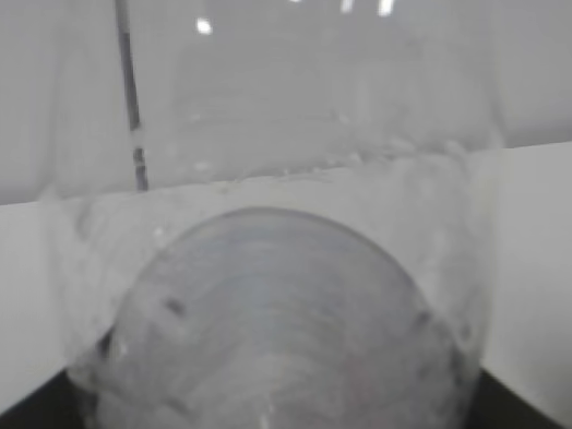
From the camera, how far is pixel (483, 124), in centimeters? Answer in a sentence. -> The z-distance from the camera to pixel (483, 124) is 45.7 centimeters.
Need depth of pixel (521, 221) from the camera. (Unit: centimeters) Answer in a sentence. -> Pixel (521, 221) lies at roughly 38.0 centimeters from the camera.
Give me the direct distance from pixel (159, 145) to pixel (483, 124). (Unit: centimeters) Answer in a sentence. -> The real-world distance between pixel (159, 145) and pixel (483, 124) is approximately 26.9 centimeters.
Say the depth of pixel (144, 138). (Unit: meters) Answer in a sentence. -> Pixel (144, 138) is at a depth of 0.375 meters.
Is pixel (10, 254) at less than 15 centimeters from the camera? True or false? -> false
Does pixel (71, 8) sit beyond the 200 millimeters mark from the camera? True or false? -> true
